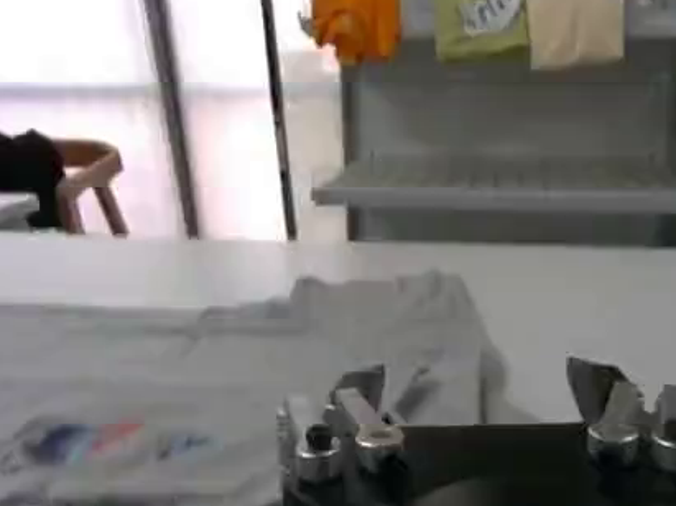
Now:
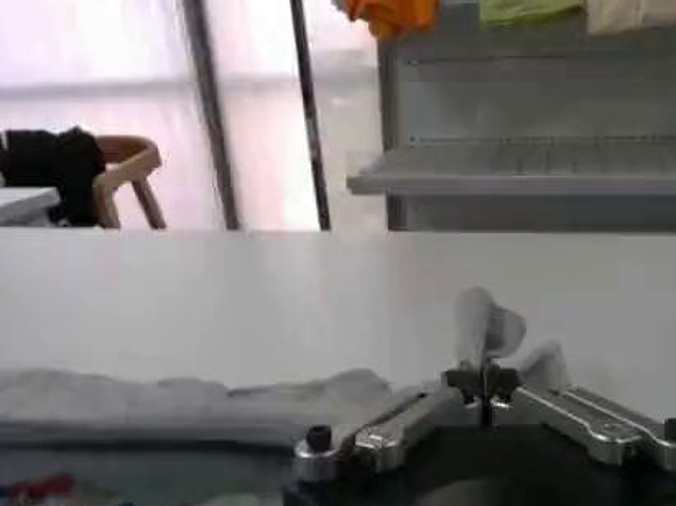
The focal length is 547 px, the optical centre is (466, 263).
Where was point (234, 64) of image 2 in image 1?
[199, 76]
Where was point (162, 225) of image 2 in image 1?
[123, 230]
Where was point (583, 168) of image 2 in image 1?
[527, 185]
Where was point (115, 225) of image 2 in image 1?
[80, 230]
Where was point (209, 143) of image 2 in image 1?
[171, 151]
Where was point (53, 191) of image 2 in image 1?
[34, 197]
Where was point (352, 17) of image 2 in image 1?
[320, 43]
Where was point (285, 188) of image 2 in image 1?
[246, 195]
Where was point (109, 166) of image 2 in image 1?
[69, 170]
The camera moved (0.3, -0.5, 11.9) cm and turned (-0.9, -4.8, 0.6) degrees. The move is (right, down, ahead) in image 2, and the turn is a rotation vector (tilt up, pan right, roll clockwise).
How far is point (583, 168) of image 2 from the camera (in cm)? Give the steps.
Same point in image 1: (527, 185)
Lens distortion: small
With the camera's turn undone = (527, 185) rotated by (0.9, 4.8, -0.6) degrees = (573, 174)
Disparity in x = 573 - 583 = -10 px
Pixels from centre = 573 - 466 = 107 px
Depth = (focal length * move right - pixels from centre * move ahead) / disparity = (547 * 0.3 - 107 * 11.9) / (-10) = (164.1 - 1273.3) / (-10) = -1109.2 / (-10) = 110.9 cm
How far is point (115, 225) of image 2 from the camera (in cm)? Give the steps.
Same point in image 1: (80, 230)
Lens distortion: small
With the camera's turn undone = (80, 230) rotated by (0.9, 4.8, -0.6) degrees = (144, 227)
Disparity in x = 144 - 115 = 29 px
Pixels from centre = 144 - 466 = -322 px
Depth = (focal length * move right - pixels from centre * move ahead) / disparity = (547 * 0.3 - (-322) * 11.9) / 29 = (164.1 - (-3831.8)) / 29 = 3995.9 / 29 = 137.8 cm
